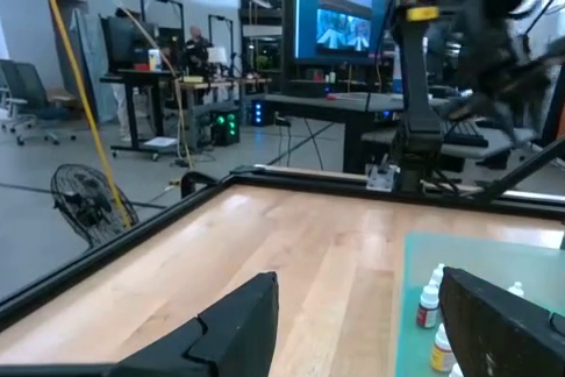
If a marble started at the green tray at (563,285) and rolled straight toward the left edge of the photo, would it cross the photo's centre line? yes
Suppose the right side of the image were blacked out. Would the small bottle at (428,300) be hidden? yes
Suppose two grippers wait at opposite side edges of the image. Which one, right or left, has the shorter reach to the green tray at (563,285)? right
